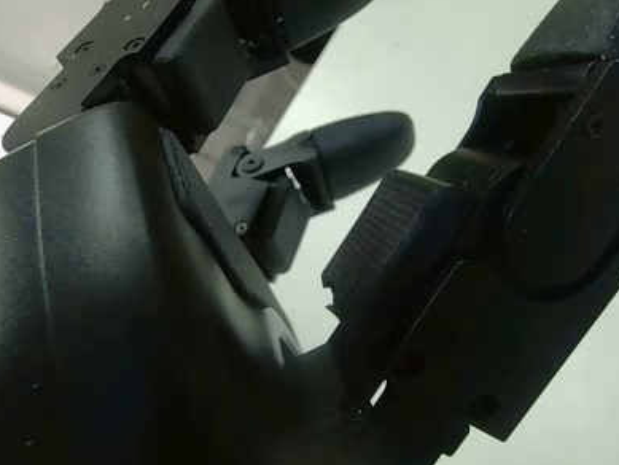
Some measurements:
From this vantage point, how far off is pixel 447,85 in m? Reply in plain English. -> The camera is 0.344 metres from pixel 447,85.
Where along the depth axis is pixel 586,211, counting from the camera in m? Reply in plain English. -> Somewhere near 0.070 metres.
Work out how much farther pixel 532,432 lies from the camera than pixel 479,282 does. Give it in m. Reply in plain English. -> 0.163 metres.
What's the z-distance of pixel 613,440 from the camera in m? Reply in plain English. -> I'd estimate 0.206 metres.
